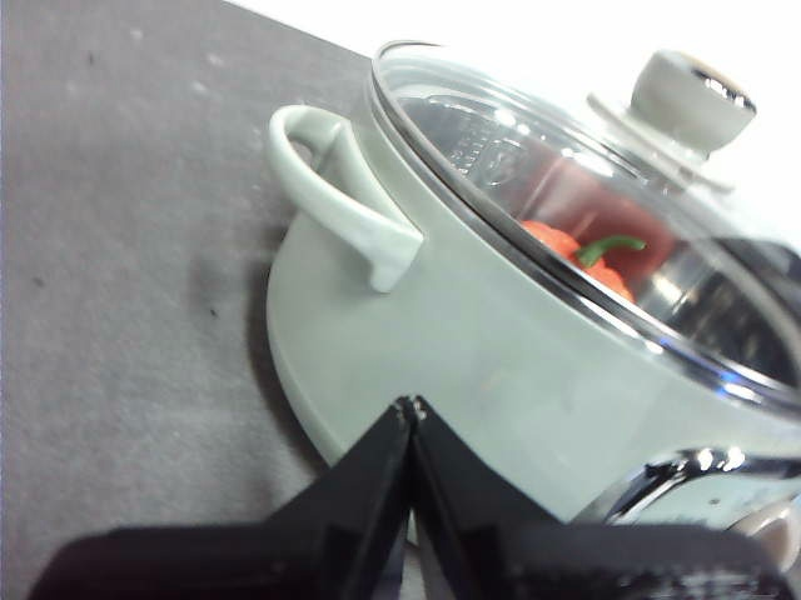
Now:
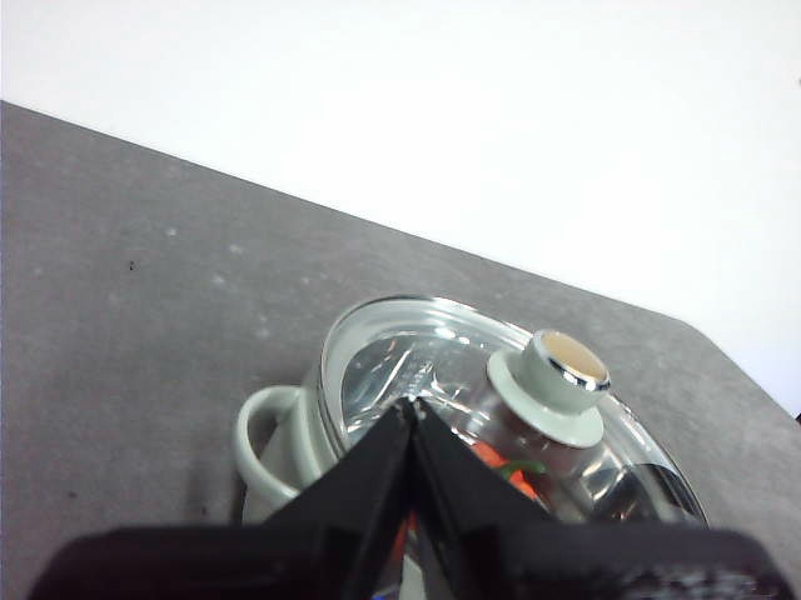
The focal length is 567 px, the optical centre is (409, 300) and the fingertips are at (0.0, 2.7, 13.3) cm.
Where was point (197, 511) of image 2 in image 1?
[204, 312]
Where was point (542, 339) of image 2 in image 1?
[669, 55]
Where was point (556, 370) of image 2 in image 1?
[697, 78]
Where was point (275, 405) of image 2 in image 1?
[312, 134]
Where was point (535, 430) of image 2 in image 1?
[655, 169]
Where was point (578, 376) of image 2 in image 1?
[727, 86]
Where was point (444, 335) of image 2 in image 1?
[503, 120]
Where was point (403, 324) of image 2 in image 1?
[456, 94]
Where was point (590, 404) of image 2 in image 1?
[733, 134]
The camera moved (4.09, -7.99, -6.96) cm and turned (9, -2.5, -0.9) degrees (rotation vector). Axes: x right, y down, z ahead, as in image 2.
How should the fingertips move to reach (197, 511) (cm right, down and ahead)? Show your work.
In image 1: (204, 312)
Lens distortion: small
With the camera's turn undone = (204, 312) rotated by (-9, 2.5, 0.9) degrees = (228, 398)
Parallax in y = 398 - 511 = -113 px
Pixels from centre = 398 - 300 = 98 px
Depth = (focal length * move down - pixels from centre * move ahead) / parallax = (567 * (-7.99) - 98 * (-6.96)) / (-113) = (-4530.33 - (-682.08)) / (-113) = -3848.25 / (-113) = 34.1 cm
Right of the camera = (x - centre x) * depth / focal length = (197 - 409) * 34.1 / 567 = -12.7 cm
Down from the camera = (y - centre y) * depth / focal length = (511 - 300) * 34.1 / 567 = 12.7 cm
From the fingertips = (right, down, depth) - fingertips = (-12.7, 12.7, 34.1) - (0.0, 2.7, 13.3) = (-12.7, 10.0, 20.8) cm
Between the fingers? no
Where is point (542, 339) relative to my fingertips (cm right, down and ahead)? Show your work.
In image 1: (669, 55)
Lens distortion: small
With the camera's turn undone = (669, 55) rotated by (-9, 2.5, 0.9) degrees = (688, 155)
Parallax in y = 155 - 339 = -184 px
Pixels from centre = 155 - 300 = -145 px
Depth = (focal length * move down - pixels from centre * move ahead) / parallax = (567 * (-7.99) - (-145) * (-6.96)) / (-184) = (-4530.33 - 1009.2) / (-184) = -5539.53 / (-184) = 30.1 cm
Right of the camera = (x - centre x) * depth / focal length = (542 - 409) * 30.1 / 567 = 7.1 cm
Down from the camera = (y - centre y) * depth / focal length = (339 - 300) * 30.1 / 567 = 2.1 cm
From the fingertips = (right, down, depth) - fingertips = (7.1, 2.1, 30.1) - (0.0, 2.7, 13.3) = (7.1, -0.6, 16.8) cm
Between the fingers? no
